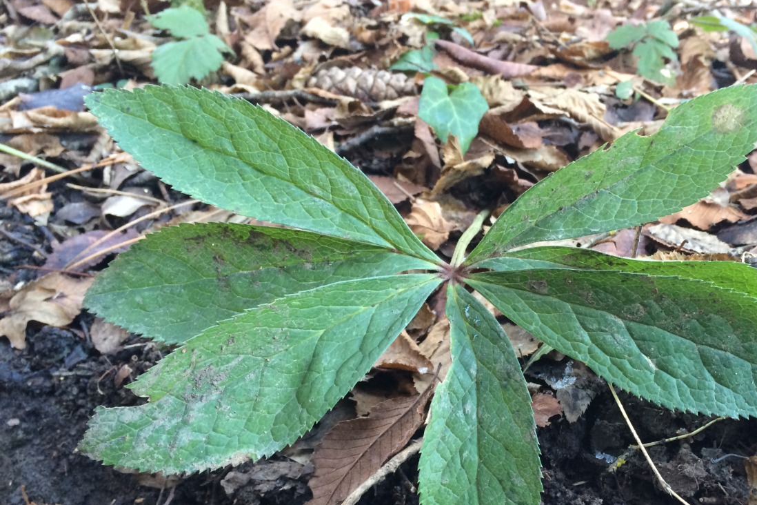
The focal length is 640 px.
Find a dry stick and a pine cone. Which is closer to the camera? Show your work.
Dry stick: pixel (683, 500), depth ≈ 17.1 cm
Pine cone: pixel (362, 83), depth ≈ 31.9 cm
Compare the depths: 17.1 < 31.9
Closer to the camera: dry stick
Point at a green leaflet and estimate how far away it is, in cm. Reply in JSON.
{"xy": [671, 337], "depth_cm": 15.8}
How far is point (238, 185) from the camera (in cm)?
17.3
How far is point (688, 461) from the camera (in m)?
0.176
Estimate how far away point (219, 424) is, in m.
0.152
